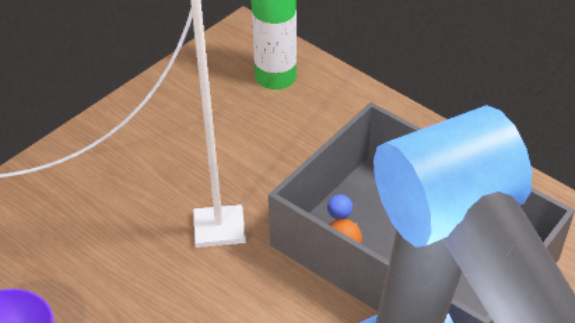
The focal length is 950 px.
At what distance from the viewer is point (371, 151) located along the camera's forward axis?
1.613 meters

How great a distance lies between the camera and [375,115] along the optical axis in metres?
1.549

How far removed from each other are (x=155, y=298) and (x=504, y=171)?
2.313ft

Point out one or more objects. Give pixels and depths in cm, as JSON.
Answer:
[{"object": "bottle", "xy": [274, 18], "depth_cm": 163.5}]

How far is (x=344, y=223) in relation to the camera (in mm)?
1448

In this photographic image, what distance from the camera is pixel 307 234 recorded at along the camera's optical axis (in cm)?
140.7

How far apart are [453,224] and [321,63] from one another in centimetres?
95.5

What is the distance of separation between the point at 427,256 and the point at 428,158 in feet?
0.474

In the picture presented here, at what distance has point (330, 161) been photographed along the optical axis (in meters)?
1.514

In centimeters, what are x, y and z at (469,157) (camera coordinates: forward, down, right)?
(87.6, -0.4, 17.0)

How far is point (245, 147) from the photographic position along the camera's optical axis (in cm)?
164.9

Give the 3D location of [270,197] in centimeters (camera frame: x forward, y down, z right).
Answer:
(141.3, 5.4, -2.4)

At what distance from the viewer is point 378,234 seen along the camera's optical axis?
4.946ft

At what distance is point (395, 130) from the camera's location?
1.539 meters
